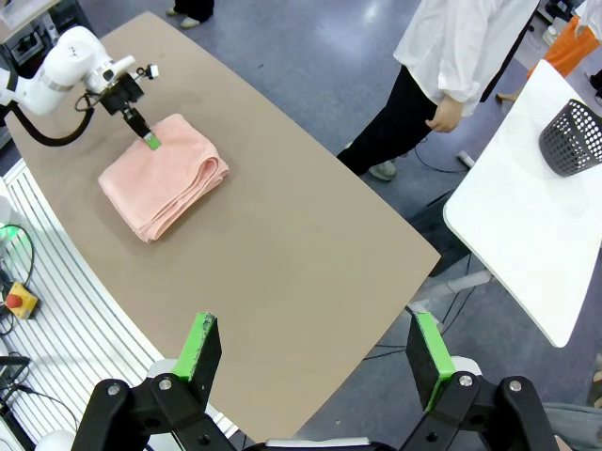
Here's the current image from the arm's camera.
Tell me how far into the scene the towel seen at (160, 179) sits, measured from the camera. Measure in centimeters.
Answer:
67.3
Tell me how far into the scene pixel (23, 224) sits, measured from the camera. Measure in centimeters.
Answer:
77.1
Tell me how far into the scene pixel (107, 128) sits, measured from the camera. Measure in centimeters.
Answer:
74.9
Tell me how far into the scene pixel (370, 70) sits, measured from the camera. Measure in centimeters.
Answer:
206.5
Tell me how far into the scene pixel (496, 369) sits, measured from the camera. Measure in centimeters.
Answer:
165.4
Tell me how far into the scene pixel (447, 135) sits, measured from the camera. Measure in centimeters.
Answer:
205.8
